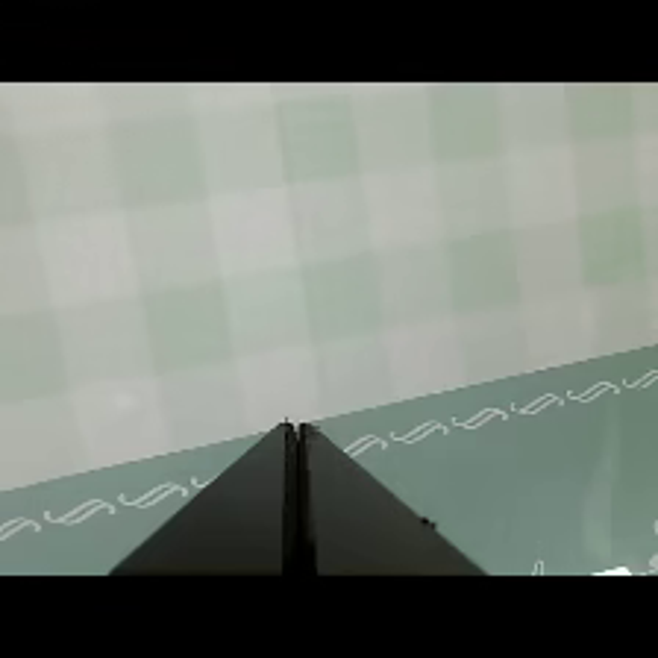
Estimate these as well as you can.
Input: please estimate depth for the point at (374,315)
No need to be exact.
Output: 0.36 meters
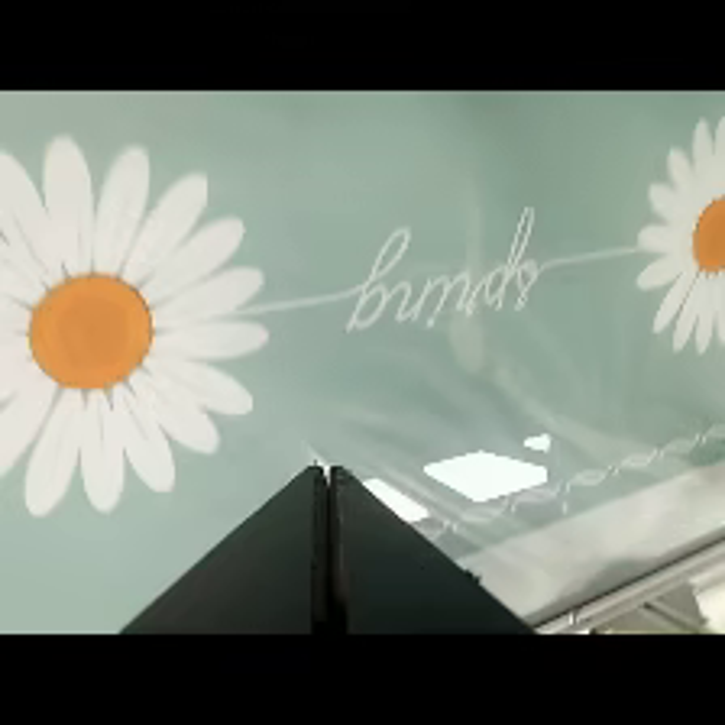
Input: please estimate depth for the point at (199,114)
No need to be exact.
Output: 0.25 meters
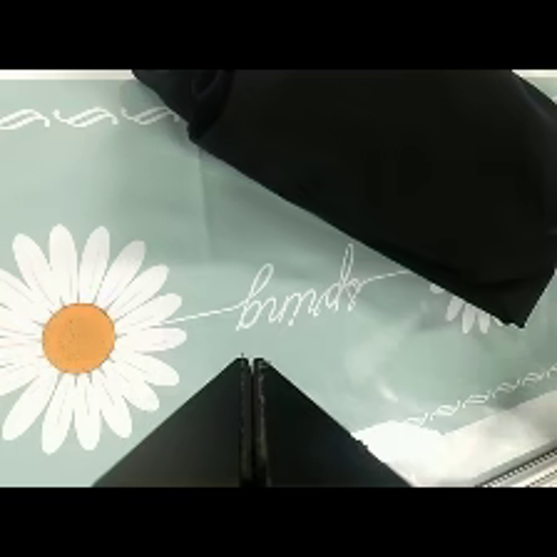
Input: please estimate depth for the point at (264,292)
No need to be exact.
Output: 0.37 meters
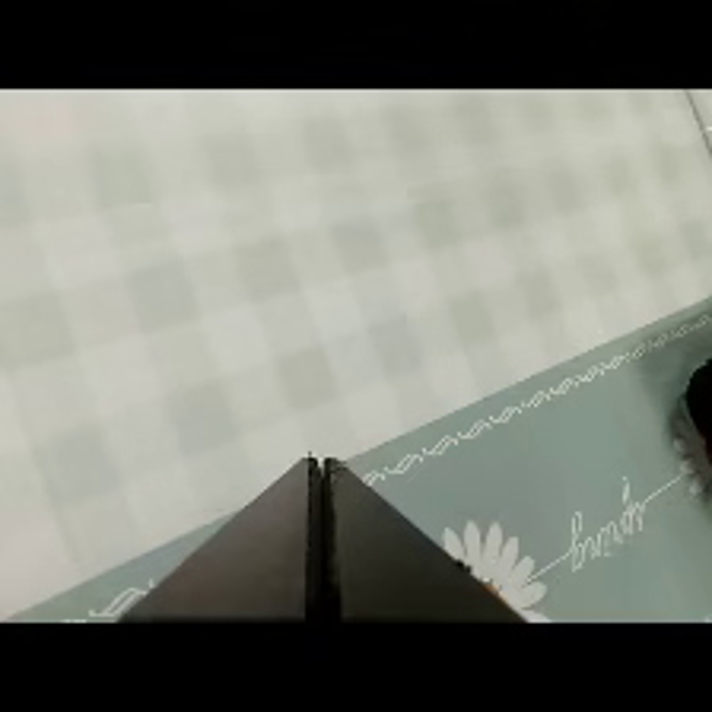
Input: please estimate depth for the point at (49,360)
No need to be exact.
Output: 0.42 meters
